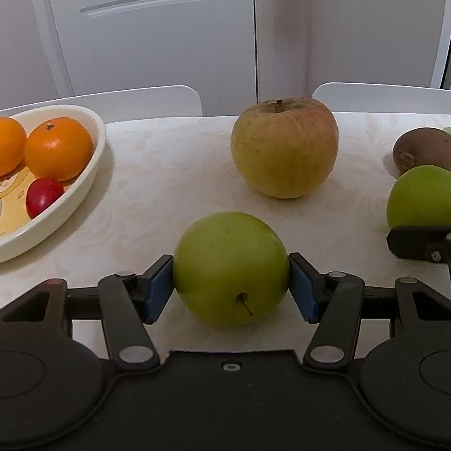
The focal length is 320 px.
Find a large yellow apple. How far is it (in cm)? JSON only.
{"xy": [284, 147], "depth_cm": 18.8}
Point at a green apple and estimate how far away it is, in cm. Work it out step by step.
Pixel: (230, 268)
Endpoints: (174, 278), (288, 259)
Span in the image = √((288 − 174)² + (278 − 259)²) = 116 px
Real span ≈ 4.9 cm
Depth = focal length × real span ÷ span in the image = 320 × 4.9 ÷ 116 = 13.5 cm
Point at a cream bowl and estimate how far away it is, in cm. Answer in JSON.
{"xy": [80, 186], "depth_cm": 19.9}
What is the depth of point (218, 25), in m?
1.04
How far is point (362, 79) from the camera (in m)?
0.61
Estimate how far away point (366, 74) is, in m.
0.58
